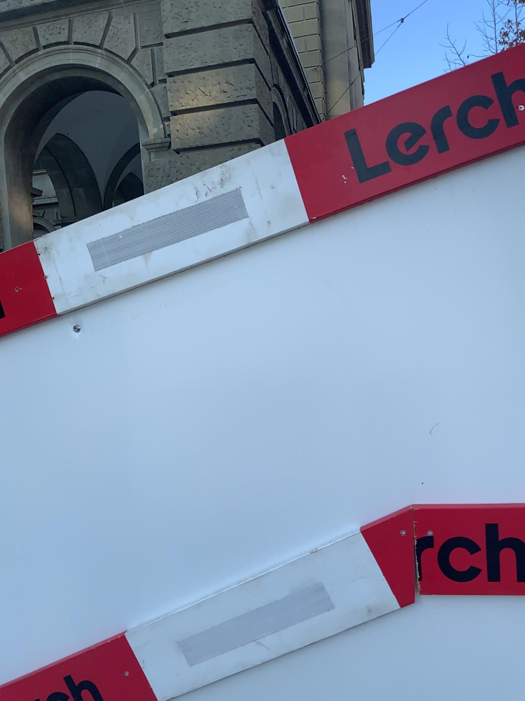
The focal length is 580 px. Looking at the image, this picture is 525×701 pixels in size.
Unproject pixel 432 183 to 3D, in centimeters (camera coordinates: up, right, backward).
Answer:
(26, 28, -96)

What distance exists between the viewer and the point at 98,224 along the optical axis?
1.08 meters

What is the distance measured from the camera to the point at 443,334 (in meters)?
0.97

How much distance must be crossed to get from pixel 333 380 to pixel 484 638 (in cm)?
50

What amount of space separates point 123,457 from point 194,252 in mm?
410

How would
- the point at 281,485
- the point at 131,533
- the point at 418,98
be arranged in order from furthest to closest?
the point at 131,533 → the point at 281,485 → the point at 418,98

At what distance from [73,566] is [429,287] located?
858 mm

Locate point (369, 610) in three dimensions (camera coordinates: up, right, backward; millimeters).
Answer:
(-463, 187, -1007)

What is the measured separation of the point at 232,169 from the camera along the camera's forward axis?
102 centimetres

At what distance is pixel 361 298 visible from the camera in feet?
3.27

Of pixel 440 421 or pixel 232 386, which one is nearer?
pixel 440 421

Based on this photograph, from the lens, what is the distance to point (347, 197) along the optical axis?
978mm

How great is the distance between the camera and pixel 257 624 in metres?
1.03

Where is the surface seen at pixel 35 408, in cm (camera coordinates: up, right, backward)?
(-13, -44, -114)

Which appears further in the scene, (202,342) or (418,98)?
(202,342)

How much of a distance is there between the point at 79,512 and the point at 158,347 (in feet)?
1.20

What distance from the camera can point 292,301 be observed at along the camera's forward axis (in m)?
1.02

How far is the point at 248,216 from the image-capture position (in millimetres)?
1015

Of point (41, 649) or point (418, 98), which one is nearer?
point (418, 98)

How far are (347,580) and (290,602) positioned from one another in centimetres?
11

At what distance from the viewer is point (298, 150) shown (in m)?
0.99

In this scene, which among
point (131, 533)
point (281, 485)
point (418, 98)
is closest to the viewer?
point (418, 98)

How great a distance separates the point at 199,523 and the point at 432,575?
1.37 ft
